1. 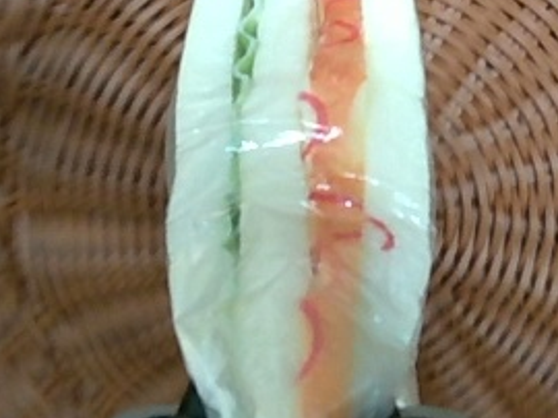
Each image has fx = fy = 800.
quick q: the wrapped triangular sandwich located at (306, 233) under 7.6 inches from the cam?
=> yes
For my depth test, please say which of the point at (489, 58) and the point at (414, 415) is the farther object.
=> the point at (489, 58)
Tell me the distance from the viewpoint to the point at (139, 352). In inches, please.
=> 10.5 inches
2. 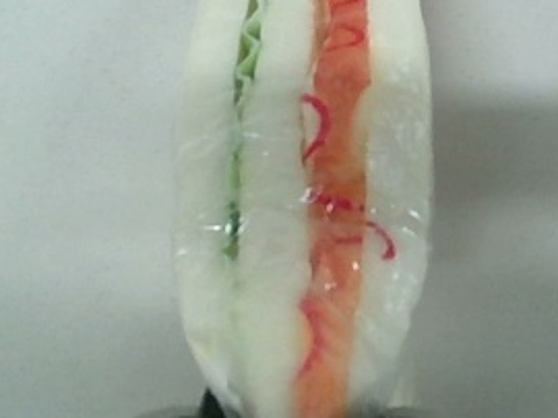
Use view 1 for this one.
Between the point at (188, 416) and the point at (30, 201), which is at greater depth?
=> the point at (30, 201)
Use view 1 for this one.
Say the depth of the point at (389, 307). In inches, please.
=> 5.4 inches
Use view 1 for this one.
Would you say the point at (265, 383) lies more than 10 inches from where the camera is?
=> no
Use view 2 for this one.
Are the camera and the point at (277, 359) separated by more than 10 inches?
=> no
